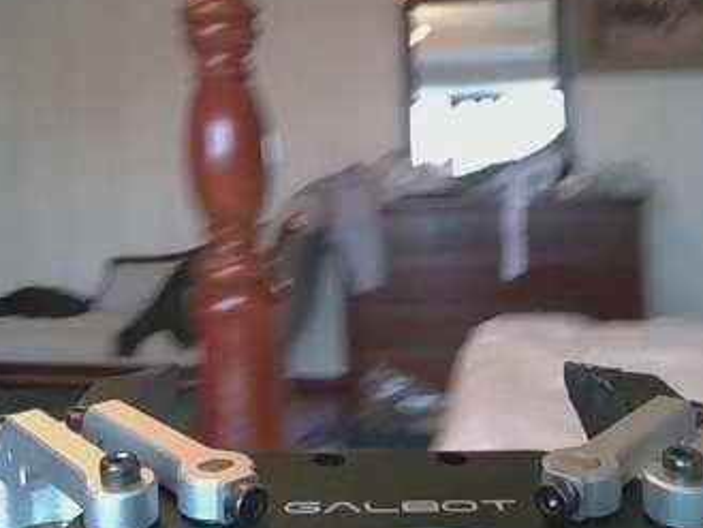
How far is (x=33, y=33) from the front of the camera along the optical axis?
13.230 ft

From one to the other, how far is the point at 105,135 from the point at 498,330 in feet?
9.309

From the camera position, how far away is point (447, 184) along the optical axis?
333.4cm

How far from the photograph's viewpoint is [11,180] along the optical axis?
162.22 inches

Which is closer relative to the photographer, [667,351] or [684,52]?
[667,351]

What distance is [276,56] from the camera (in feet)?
12.498

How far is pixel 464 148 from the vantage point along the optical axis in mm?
3678

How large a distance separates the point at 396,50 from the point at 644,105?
1088mm

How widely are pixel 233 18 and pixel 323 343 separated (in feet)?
10.370

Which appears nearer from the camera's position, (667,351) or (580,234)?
(667,351)

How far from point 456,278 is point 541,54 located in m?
1.085

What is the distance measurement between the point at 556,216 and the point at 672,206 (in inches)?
27.29

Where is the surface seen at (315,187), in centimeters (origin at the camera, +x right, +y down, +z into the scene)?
(-14.7, -31.5, 338.8)

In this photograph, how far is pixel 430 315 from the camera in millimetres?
3306

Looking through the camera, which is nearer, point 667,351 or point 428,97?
point 667,351

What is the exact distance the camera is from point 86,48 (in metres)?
3.985

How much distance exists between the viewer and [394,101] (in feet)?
12.190

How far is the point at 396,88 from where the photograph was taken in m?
3.709

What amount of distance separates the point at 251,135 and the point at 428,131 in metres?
3.010

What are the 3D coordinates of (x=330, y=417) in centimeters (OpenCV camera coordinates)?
(-8.7, 60.3, 341.6)

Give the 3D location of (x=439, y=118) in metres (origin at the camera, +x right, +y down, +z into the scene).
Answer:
(0.385, -0.645, 3.683)
